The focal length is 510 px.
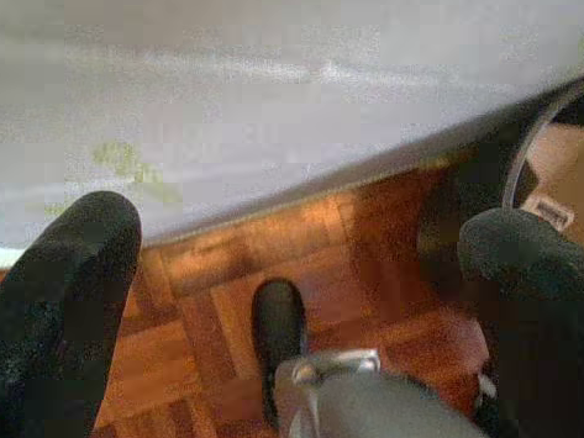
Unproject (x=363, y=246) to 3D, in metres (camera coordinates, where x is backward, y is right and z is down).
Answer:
(-0.683, 0.095, 0.036)

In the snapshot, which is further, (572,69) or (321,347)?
(321,347)

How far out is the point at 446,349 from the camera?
690mm

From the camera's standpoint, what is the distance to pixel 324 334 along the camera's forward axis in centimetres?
67.3

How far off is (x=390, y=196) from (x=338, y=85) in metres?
0.495

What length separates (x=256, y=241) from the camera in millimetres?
664

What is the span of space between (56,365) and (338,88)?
174mm

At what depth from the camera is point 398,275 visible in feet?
2.259

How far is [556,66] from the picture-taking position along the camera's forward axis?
0.306 m

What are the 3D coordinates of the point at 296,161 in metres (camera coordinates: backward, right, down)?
(-0.328, 0.002, -0.038)

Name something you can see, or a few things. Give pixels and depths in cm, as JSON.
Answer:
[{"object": "wooden parquet floor", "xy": [201, 314], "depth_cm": 65.5}]

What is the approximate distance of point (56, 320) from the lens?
2.47 inches

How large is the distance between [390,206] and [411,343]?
0.187 meters

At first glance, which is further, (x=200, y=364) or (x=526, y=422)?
(x=200, y=364)

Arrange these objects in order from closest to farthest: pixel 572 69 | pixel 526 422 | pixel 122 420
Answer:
pixel 526 422 < pixel 572 69 < pixel 122 420

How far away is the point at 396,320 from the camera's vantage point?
68.6cm

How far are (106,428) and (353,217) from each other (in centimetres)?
42.6

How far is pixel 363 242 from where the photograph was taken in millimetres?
683
